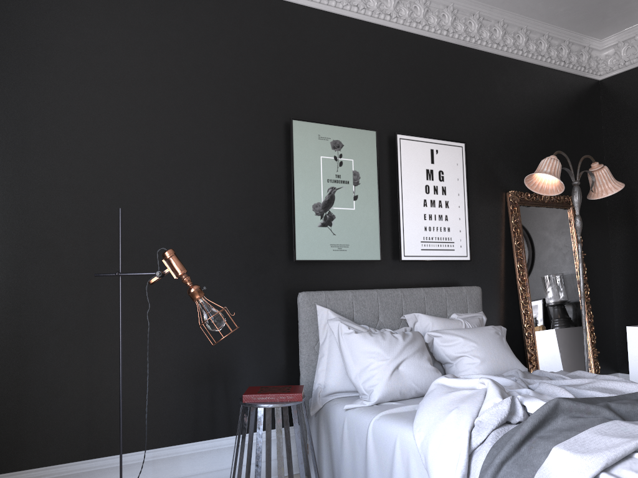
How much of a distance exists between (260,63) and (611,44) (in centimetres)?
407

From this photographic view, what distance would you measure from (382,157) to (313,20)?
121 cm

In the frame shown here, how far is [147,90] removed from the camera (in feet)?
12.0

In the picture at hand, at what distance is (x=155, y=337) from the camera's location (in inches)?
141

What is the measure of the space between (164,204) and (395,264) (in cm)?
192

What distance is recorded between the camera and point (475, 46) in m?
5.16

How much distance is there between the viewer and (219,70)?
3.92m

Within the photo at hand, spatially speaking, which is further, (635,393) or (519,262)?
(519,262)

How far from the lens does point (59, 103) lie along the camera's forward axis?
3.39 m

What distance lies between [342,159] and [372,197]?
0.40 meters

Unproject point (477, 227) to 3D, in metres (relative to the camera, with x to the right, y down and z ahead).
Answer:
(1.45, -0.21, 5.04)

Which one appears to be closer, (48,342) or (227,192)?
(48,342)

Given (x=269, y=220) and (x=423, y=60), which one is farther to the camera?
(x=423, y=60)

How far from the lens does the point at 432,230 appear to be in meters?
4.71

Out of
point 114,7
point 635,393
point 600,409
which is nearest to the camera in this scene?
point 600,409

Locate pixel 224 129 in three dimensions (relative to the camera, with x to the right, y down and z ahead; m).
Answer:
(-0.67, -0.86, 3.91)

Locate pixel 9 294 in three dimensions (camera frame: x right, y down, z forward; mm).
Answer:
(-1789, 258, 3189)

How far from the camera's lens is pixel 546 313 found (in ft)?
17.2

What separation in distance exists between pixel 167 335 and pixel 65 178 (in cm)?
117

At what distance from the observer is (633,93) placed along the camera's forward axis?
227 inches

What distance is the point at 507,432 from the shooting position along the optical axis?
2.45 meters

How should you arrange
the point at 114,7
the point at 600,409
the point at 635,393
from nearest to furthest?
the point at 600,409, the point at 635,393, the point at 114,7

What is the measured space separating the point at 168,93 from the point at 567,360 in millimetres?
4270
